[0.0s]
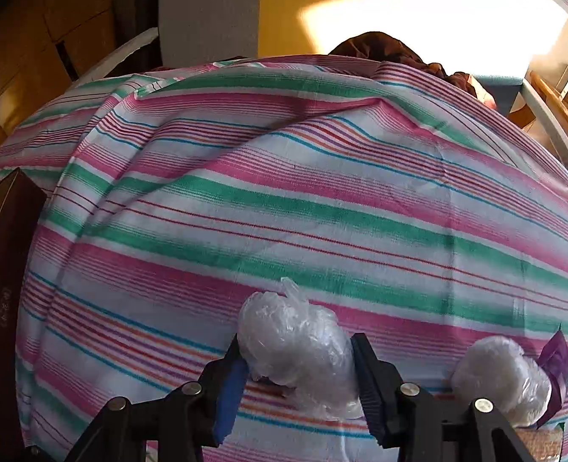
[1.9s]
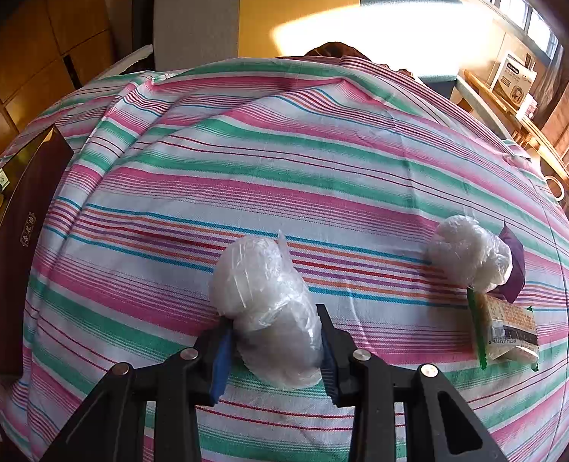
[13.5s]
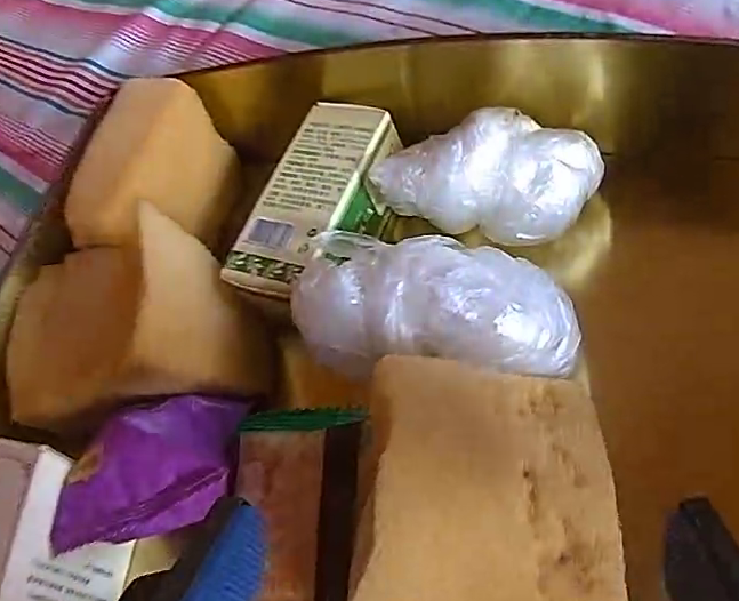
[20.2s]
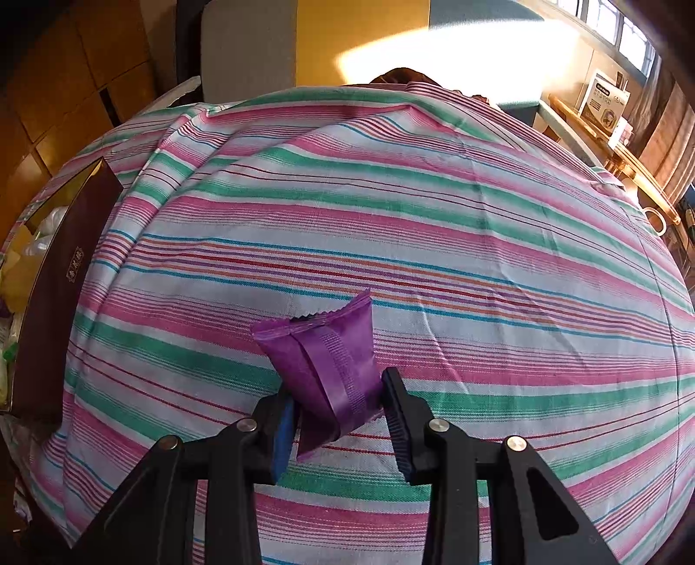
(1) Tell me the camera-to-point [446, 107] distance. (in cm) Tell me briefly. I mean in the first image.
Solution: Point [446, 107] sits about 19.1 centimetres away.
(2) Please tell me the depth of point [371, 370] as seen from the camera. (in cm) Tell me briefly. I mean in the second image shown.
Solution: 6.6 centimetres from the camera.
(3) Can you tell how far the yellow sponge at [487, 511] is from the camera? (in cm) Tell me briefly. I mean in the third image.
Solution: It's roughly 13.9 centimetres from the lens.
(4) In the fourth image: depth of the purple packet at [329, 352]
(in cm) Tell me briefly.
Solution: I'd say 9.7 centimetres.
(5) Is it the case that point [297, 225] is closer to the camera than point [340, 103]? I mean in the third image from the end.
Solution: yes
